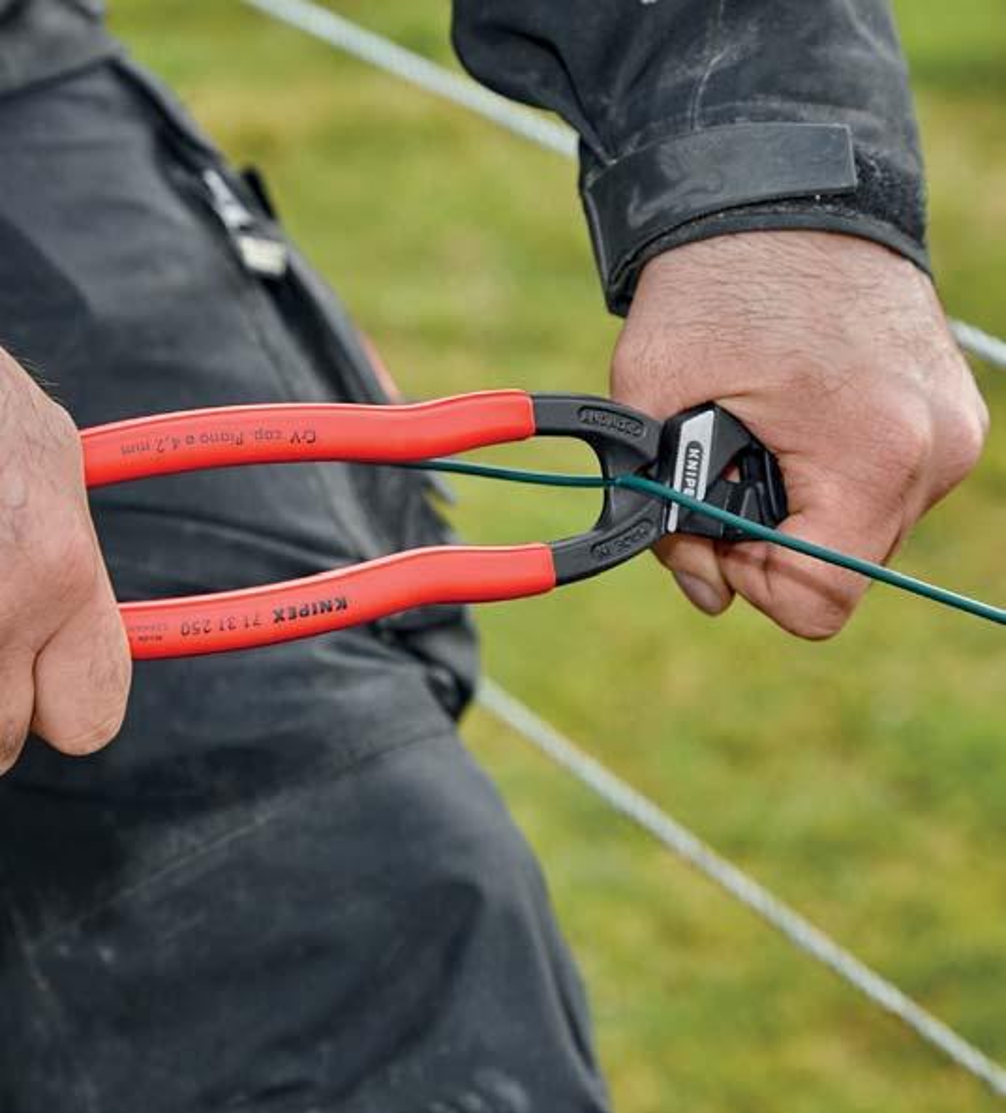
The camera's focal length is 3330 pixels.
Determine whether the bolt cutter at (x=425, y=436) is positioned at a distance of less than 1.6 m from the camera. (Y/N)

Y

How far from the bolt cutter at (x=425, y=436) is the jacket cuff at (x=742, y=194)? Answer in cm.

13.0 cm

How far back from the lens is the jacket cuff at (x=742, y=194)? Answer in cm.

104.4 cm

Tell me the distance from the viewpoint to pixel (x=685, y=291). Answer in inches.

41.2 in

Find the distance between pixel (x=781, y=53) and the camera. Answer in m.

1.062 m

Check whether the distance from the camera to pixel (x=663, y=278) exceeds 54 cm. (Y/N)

Y

